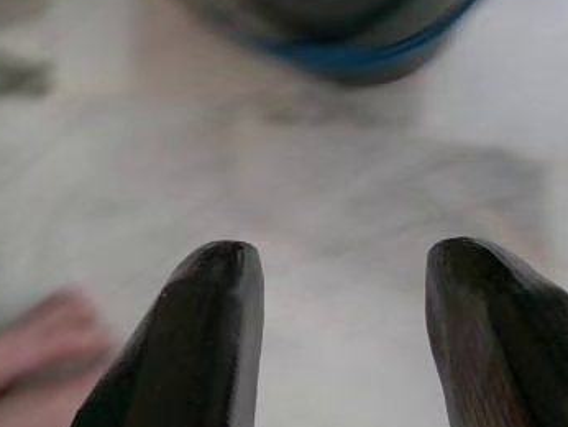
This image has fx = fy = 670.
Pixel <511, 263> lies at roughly 8.4 centimetres from the camera.
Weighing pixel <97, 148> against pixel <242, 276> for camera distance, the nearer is pixel <242, 276>.
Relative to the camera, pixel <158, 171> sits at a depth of 77.3 centimetres.
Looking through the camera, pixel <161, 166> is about 77.3 centimetres away.
